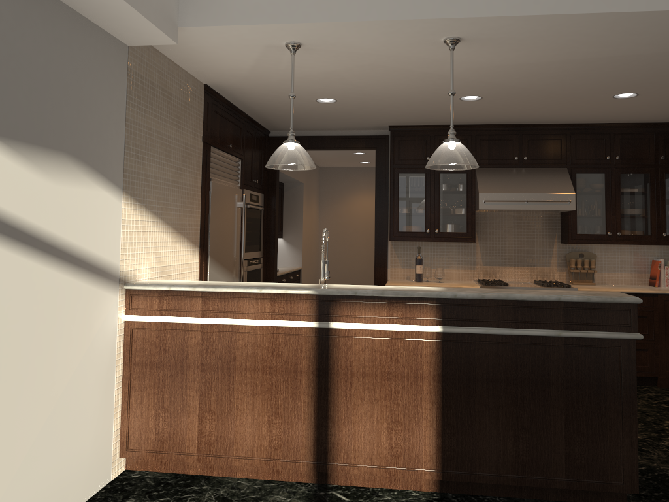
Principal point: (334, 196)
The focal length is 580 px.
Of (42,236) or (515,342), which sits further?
(515,342)

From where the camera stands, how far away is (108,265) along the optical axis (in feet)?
10.5

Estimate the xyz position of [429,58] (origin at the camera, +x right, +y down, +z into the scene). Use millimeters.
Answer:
(641, -930, 3890)

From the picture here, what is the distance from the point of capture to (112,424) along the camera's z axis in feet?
10.7

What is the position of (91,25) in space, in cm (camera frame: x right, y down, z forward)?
(-127, -90, 302)

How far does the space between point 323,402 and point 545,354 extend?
1.23m

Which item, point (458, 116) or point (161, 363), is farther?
point (458, 116)

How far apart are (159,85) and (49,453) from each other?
2.24 m

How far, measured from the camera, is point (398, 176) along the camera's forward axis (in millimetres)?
6228

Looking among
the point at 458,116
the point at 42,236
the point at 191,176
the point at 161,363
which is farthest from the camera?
the point at 458,116

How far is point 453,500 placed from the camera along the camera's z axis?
10.0 ft

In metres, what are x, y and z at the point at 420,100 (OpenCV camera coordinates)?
(0.76, -0.85, 5.09)

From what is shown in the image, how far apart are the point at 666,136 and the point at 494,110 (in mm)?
1947

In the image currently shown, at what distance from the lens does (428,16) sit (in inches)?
125

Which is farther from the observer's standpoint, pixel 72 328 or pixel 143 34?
pixel 143 34

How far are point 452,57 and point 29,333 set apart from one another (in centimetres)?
269

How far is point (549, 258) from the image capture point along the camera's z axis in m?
6.25

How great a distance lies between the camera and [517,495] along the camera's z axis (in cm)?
310

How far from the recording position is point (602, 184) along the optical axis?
595 centimetres

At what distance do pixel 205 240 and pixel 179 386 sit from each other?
155cm

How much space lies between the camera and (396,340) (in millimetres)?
3168

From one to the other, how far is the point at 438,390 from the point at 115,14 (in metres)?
2.59

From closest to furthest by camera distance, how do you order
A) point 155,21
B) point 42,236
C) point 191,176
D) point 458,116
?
1. point 42,236
2. point 155,21
3. point 191,176
4. point 458,116
